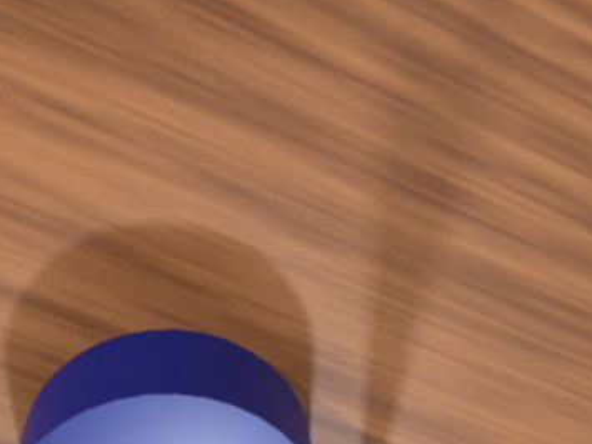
The spot at (587, 379) is at a depth of 16.1 centimetres.
From the viewpoint of this photo, the spot at (562, 172) is 14.4 centimetres away.
The spot at (562, 172) and the spot at (496, 187) sit about 1.1 centimetres from each other.
From the lens, the spot at (467, 50) is about 13.4 centimetres away.
Looking through the camera, the spot at (137, 329) is about 14.7 centimetres away.
The distance of the spot at (137, 329) from the spot at (294, 151) is about 4.0 centimetres.
The camera sees the spot at (294, 151) at a depth of 13.7 centimetres.
The spot at (537, 59) appears at a camera distance of 13.6 centimetres.
